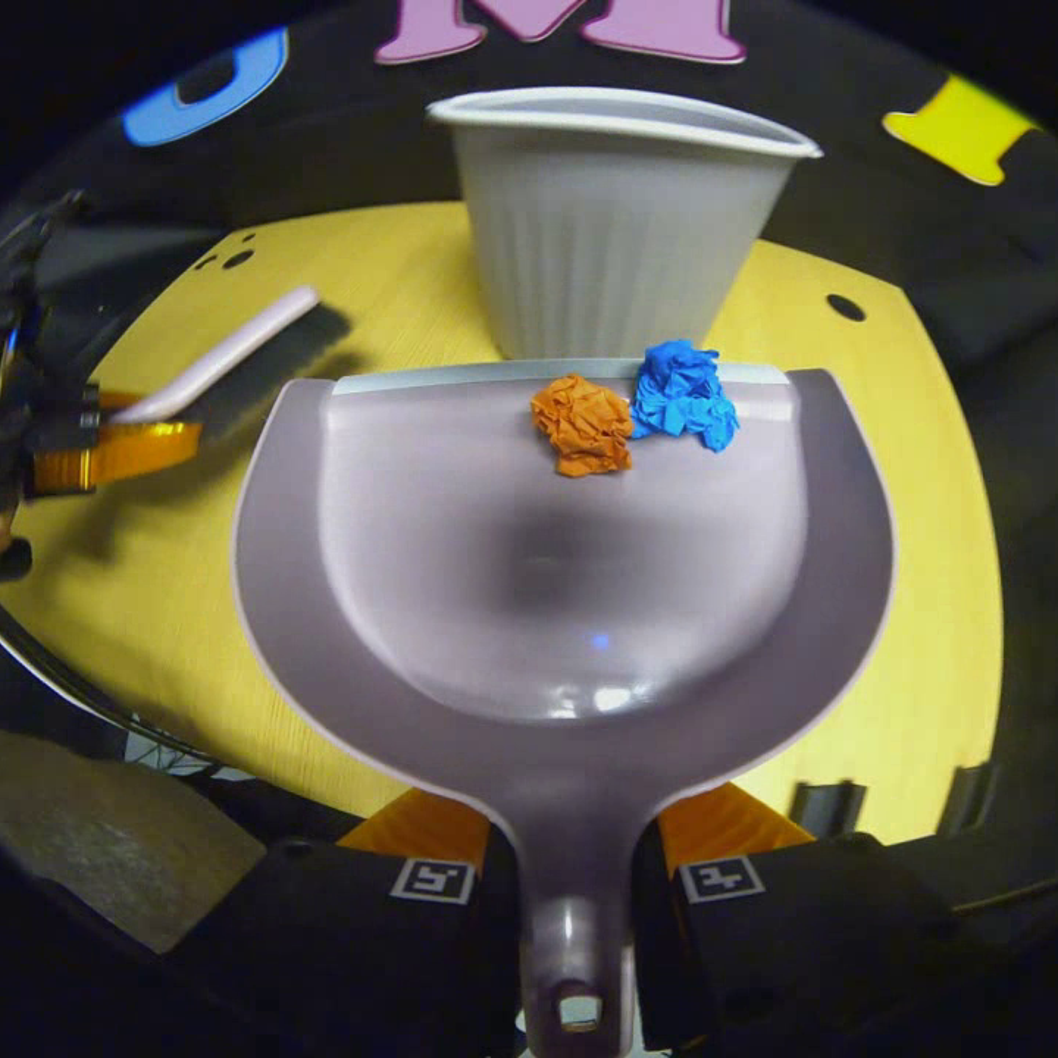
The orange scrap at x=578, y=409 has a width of 31 millimeters.
